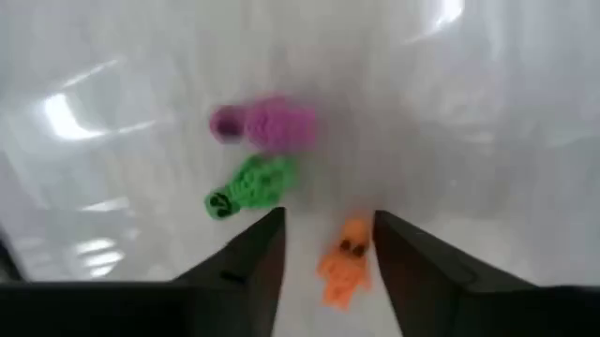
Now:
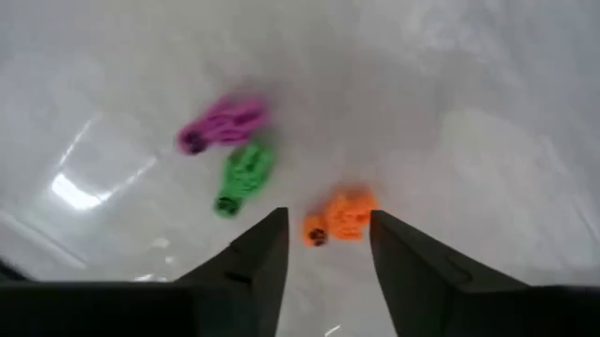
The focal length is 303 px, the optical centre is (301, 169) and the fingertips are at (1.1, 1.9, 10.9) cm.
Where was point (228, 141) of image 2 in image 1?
[257, 141]
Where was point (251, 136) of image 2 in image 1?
[283, 146]
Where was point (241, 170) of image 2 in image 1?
[254, 178]
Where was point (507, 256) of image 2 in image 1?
out of view
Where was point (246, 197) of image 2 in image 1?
[243, 207]
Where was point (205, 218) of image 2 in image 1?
[192, 208]
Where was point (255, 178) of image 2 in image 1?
[264, 193]
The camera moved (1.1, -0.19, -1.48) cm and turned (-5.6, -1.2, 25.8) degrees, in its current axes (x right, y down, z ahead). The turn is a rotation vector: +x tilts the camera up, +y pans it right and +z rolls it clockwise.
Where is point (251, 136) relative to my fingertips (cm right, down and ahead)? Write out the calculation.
In image 1: (283, 146)
Lens distortion: small
Corrected for the turn = (283, 146) rotated by (5.6, 1.2, -25.8) degrees = (274, 126)
Parallax in x = 274 - 251 = 23 px
Pixels from centre = 274 - 301 = -27 px
Depth = (focal length · move right - pixels from centre · move ahead) / parallax = (303 · 1.1 - (-27) · (-1.48)) / 23 = (333.3 - 39.96) / 23 = 293.34 / 23 = 12.8 cm
Right of the camera = (x - centre x) · depth / focal length = (251 - 301) · 12.8 / 303 = -2.1 cm
Down from the camera = (y - centre y) · depth / focal length = (136 - 169) · 12.8 / 303 = -1.4 cm
Offset = (right, down, depth) - fingertips = (-2.1, -1.4, 12.8) - (1.1, 1.9, 10.9) = (-3.2, -3.3, 1.9) cm
If I closed now, would that point be between the fingertips? no
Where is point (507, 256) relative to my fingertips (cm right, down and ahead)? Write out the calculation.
In image 1: out of view, so can't triangulate
Estimated depth ≈ 13.9 cm
Right of the camera ≈ 9.6 cm
Down from the camera ≈ 4.1 cm
Offset = (right, down, depth) - fingertips = (9.6, 4.1, 13.9) - (1.1, 1.9, 10.9) = (8.5, 2.2, 3.0) cm
If I closed now, would that point be between the fingertips? no
